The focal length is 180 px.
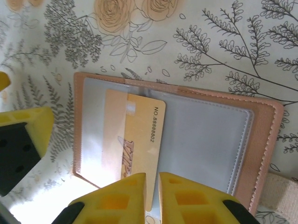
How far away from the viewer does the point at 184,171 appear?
0.13 metres

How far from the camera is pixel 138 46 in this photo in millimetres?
134

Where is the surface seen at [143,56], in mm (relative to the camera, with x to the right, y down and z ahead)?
(-5, -41, 133)

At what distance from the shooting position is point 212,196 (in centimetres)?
6.6

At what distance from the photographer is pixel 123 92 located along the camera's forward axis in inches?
5.75

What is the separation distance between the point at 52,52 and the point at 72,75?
38 millimetres

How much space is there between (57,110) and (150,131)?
0.380 feet

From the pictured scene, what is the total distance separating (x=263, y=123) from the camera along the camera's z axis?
0.10 m

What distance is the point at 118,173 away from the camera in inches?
6.32

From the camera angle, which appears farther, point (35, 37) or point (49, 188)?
point (49, 188)

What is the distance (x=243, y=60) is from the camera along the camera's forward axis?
102 millimetres

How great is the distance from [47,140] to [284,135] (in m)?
0.17

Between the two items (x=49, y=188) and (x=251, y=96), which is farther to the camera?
(x=49, y=188)

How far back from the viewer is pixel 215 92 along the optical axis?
0.367 ft

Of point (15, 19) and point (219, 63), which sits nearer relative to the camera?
point (219, 63)

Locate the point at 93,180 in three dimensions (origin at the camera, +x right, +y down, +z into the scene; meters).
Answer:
(-0.056, 0.068, 0.179)

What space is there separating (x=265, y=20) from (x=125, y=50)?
0.300ft
